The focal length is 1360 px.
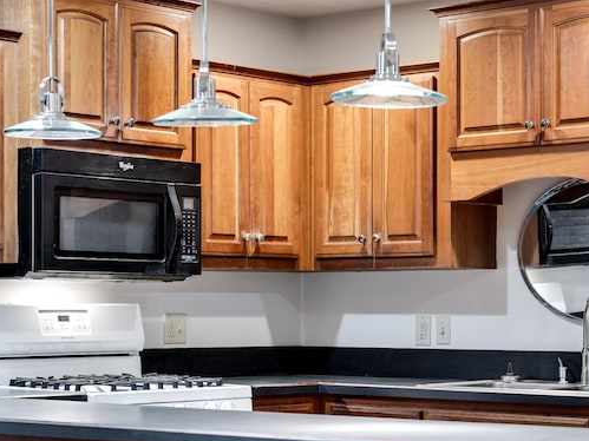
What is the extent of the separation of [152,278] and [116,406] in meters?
1.63

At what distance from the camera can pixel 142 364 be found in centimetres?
546

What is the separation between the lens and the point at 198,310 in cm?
572

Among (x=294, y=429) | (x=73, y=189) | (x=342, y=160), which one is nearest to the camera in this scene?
(x=294, y=429)

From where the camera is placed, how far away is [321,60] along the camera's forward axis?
6.09 meters

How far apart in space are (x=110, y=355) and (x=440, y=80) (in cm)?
164

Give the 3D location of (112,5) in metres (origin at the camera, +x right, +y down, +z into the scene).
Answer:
(-0.65, -0.77, 4.89)

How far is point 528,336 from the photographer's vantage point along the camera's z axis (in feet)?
17.6

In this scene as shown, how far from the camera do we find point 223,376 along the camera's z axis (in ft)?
18.9

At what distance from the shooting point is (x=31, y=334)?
489cm

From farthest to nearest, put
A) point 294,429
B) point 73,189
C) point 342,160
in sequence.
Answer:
1. point 342,160
2. point 73,189
3. point 294,429

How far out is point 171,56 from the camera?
5.09 meters

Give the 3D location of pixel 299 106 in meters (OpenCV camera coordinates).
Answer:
(0.02, -0.48, 5.72)

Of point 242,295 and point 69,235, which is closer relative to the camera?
point 69,235

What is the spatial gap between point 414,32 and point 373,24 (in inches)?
9.7

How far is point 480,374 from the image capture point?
18.0 feet

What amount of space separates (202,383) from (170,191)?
72cm

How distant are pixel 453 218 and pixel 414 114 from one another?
442mm

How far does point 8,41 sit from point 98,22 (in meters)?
0.36

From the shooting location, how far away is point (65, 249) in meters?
4.71

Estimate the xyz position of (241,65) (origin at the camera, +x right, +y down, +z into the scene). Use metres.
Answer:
(-0.22, -0.64, 5.64)

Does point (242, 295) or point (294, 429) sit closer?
point (294, 429)

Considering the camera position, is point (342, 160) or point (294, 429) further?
point (342, 160)
